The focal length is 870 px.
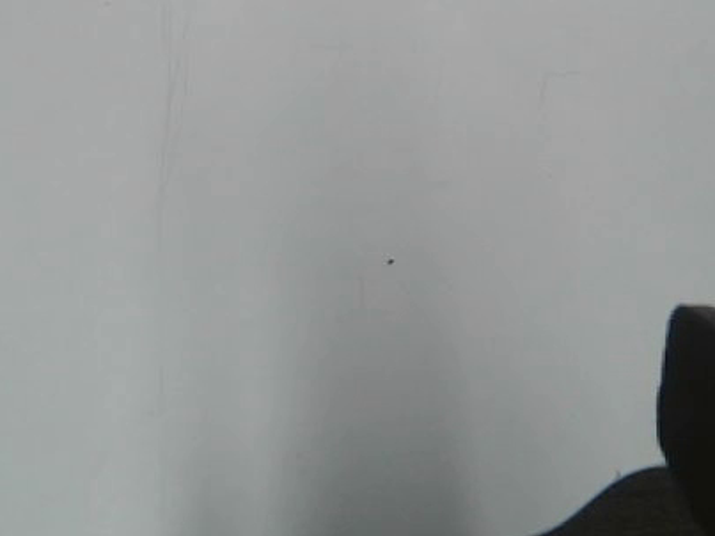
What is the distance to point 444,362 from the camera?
0.348 m

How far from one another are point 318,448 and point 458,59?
0.593ft

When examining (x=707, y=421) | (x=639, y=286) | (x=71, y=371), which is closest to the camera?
(x=707, y=421)

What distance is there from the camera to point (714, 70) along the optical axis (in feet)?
1.300

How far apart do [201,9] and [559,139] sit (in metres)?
0.172

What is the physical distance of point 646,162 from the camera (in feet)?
1.248

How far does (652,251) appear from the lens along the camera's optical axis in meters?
0.368

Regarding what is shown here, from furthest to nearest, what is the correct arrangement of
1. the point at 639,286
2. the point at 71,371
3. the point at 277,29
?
the point at 277,29 > the point at 639,286 > the point at 71,371

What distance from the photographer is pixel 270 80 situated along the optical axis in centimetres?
38.1

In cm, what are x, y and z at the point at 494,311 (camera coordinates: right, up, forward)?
(5.4, -1.7, 35.6)

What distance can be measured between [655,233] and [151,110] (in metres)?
0.219

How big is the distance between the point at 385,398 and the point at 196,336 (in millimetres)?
77

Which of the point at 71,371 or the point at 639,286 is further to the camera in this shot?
the point at 639,286

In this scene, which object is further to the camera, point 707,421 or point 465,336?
point 465,336

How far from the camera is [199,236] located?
357mm

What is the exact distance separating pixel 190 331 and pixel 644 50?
0.238 m

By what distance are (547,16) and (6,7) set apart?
24.8 cm

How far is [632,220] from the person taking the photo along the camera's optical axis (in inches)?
14.65

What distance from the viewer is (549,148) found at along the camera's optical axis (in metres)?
0.380

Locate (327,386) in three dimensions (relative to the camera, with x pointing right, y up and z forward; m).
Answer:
(-0.012, -0.045, 0.341)

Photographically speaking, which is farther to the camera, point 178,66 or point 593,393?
point 178,66

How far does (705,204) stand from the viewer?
1.233 feet

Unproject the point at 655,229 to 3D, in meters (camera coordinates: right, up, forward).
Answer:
(0.124, 0.016, 0.371)
